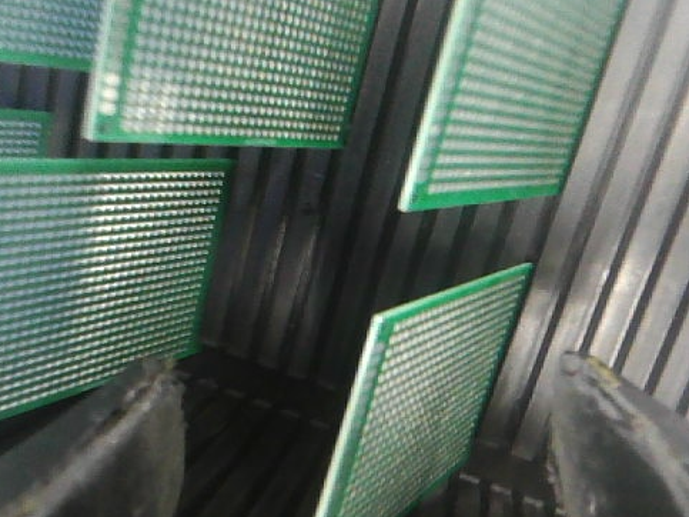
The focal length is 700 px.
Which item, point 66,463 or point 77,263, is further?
point 77,263

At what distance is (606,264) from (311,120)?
8.2cm

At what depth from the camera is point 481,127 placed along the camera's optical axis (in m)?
0.124

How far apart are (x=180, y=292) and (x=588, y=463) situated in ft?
0.408

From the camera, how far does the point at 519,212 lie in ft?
0.579

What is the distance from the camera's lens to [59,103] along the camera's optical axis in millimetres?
202

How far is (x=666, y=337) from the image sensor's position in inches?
6.87

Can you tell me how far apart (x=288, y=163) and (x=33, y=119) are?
0.074 m

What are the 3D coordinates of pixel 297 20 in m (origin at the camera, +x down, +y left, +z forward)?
(-0.052, 0.010, 0.152)

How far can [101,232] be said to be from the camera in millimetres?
163

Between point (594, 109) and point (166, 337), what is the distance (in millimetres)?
126

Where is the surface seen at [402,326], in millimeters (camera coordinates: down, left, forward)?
(12, -10, 125)

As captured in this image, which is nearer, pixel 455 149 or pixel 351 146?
pixel 455 149

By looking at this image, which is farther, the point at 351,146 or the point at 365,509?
the point at 351,146

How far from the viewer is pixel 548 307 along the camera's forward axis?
180 mm

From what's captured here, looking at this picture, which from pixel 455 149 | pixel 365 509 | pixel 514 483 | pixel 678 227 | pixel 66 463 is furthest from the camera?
pixel 514 483

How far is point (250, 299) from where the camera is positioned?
7.88 inches

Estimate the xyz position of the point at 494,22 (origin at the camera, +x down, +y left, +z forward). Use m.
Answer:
(-0.039, -0.024, 0.113)

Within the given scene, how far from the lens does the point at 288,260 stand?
0.195m

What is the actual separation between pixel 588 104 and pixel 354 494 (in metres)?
0.105

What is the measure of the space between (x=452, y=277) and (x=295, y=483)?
0.213ft

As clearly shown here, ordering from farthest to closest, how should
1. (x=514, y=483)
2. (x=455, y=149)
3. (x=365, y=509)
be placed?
(x=514, y=483)
(x=365, y=509)
(x=455, y=149)

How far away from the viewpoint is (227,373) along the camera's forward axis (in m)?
0.204
